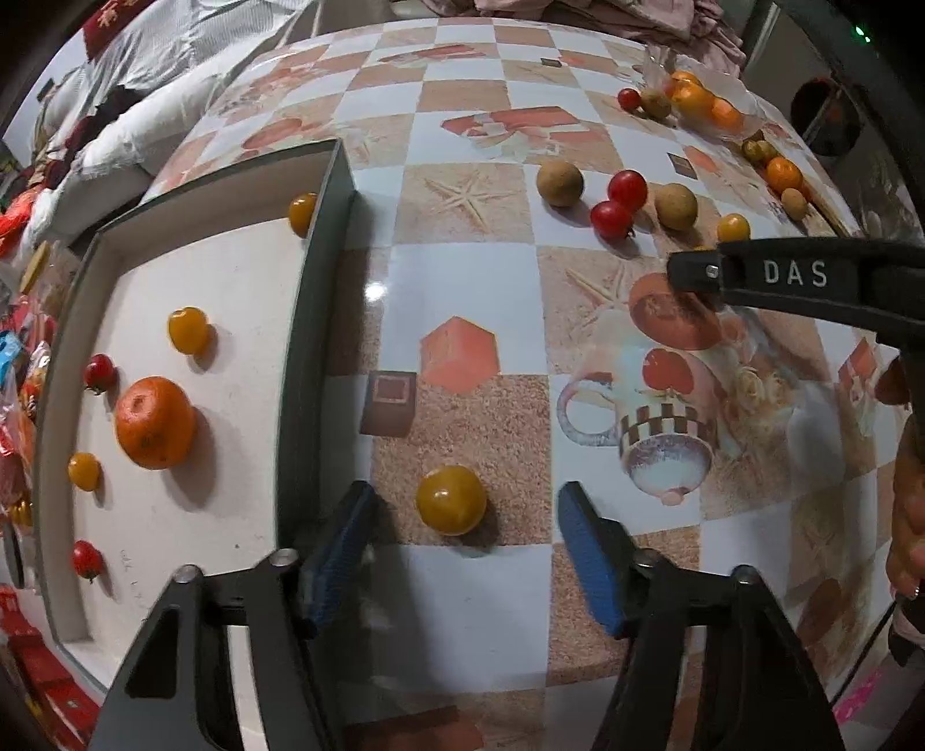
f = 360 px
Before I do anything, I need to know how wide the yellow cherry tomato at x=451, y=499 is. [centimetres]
2.3
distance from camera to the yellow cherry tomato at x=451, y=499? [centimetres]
10.5
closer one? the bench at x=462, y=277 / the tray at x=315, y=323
tray
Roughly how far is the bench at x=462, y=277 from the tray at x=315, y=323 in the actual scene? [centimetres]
6.4
